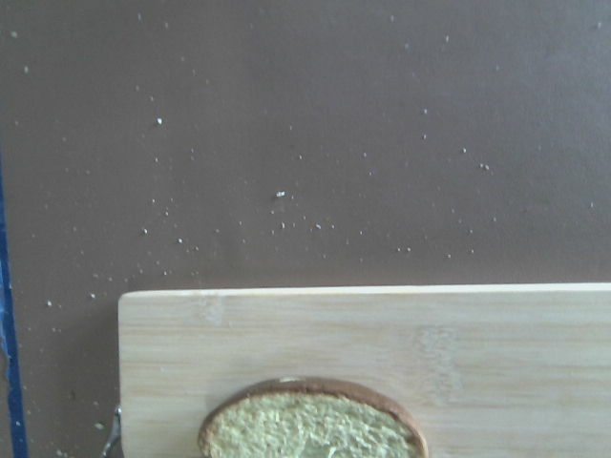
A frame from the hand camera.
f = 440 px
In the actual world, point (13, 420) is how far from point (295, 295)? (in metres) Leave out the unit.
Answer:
0.195
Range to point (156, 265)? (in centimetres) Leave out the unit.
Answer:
25.0
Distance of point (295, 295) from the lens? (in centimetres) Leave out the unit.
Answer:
21.9
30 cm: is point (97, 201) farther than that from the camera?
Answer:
nope
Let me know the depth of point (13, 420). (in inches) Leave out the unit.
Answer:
10.4
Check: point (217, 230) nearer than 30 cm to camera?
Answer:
yep
